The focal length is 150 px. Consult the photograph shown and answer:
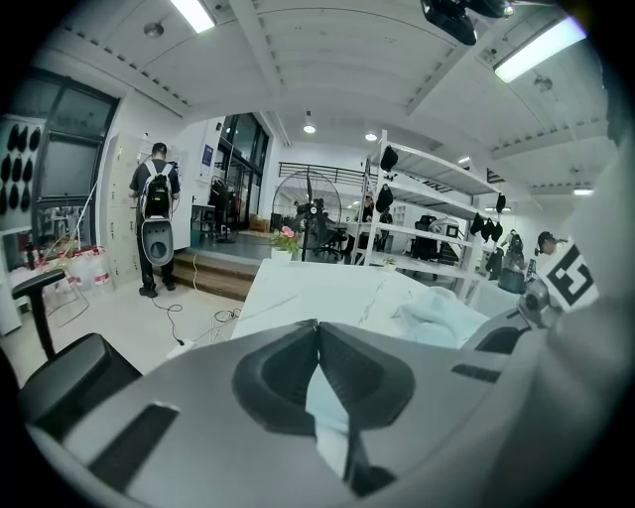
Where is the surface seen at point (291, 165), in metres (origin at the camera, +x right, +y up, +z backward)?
(-1.272, 4.281, -6.841)

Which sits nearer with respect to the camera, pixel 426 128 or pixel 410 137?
pixel 426 128

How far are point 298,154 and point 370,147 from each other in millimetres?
3588

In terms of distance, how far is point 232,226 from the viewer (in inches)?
172.86

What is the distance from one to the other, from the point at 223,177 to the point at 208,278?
3552mm

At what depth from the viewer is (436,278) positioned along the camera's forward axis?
2.389 metres

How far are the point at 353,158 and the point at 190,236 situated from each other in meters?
7.334

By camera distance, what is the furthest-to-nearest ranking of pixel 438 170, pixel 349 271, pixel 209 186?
pixel 209 186 → pixel 438 170 → pixel 349 271

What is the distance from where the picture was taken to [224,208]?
3.221 m

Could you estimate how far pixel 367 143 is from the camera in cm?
606.6

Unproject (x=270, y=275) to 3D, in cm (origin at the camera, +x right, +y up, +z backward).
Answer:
(-15.5, -8.3, -48.5)

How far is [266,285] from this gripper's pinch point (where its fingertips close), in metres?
0.341

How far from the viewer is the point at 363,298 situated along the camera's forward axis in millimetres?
418

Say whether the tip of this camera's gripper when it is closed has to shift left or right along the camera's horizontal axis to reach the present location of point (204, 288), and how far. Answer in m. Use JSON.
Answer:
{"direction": "left", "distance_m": 1.317}

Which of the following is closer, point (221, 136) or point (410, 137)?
point (221, 136)

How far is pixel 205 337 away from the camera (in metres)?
0.901

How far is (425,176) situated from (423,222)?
1.116 m

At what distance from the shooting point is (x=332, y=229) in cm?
162.7

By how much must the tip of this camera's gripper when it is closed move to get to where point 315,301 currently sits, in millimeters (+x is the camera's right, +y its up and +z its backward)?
(-12, -75, -260)

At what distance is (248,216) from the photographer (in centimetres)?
565.8

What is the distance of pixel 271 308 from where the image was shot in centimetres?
30.9

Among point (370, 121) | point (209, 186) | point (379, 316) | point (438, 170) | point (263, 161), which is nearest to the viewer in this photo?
point (379, 316)

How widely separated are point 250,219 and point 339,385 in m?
6.367

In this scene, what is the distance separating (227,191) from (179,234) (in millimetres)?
1628

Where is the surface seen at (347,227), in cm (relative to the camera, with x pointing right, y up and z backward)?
(58.1, 43.2, -275.0)

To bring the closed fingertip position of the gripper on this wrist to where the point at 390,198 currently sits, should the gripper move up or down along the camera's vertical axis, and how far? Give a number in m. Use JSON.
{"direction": "up", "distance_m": 0.531}

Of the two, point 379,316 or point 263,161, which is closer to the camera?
point 379,316
